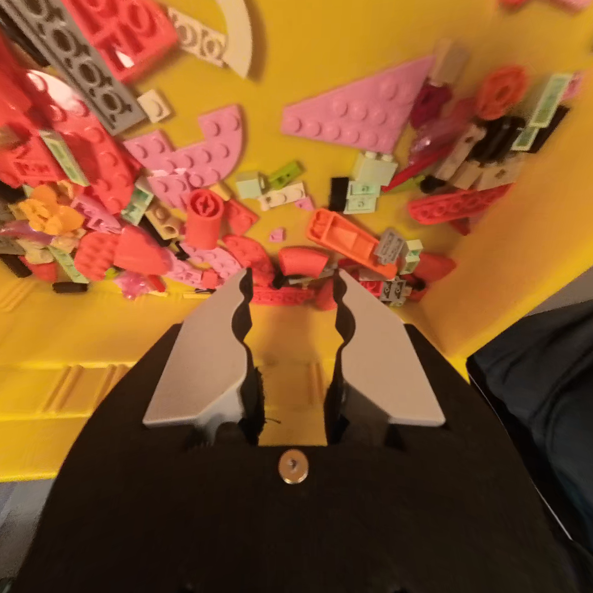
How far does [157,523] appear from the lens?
1.68 inches

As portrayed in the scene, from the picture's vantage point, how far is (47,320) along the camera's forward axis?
150 millimetres

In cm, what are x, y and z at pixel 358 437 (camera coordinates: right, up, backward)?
(1.5, -3.4, -6.0)

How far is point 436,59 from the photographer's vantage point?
8.5cm

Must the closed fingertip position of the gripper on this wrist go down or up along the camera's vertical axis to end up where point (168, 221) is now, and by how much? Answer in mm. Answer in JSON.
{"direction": "up", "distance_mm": 22}

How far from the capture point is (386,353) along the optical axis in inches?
3.20

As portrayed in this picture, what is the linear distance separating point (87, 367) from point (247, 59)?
0.17 metres

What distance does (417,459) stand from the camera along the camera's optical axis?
55 mm

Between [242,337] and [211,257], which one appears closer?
[242,337]

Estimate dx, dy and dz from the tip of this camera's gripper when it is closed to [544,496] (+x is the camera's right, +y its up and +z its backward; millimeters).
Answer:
(352, -300, -201)

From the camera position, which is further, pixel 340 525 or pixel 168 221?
pixel 168 221

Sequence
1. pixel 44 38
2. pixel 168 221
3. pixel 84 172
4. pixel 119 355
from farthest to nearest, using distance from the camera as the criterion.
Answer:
pixel 119 355 > pixel 168 221 > pixel 84 172 > pixel 44 38

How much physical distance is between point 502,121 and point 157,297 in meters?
0.20

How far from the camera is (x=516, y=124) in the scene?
0.325ft

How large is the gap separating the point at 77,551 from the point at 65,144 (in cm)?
11.5

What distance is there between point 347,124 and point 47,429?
0.20 m

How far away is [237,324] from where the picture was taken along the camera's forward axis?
98 mm

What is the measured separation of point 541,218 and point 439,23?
0.09 meters

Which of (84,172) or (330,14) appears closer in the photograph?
(330,14)

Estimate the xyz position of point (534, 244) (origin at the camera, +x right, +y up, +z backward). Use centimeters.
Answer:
(11.0, 2.4, -11.5)

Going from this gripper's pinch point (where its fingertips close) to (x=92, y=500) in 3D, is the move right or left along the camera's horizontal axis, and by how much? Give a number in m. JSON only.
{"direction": "left", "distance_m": 0.040}

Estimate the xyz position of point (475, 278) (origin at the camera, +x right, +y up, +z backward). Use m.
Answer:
(0.104, 0.011, -0.145)

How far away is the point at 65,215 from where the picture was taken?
0.11m

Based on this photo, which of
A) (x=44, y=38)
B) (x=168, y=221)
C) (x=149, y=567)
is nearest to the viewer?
(x=149, y=567)

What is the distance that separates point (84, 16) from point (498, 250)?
0.19 m

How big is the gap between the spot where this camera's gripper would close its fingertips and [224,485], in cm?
11.7

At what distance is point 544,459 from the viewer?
349 mm
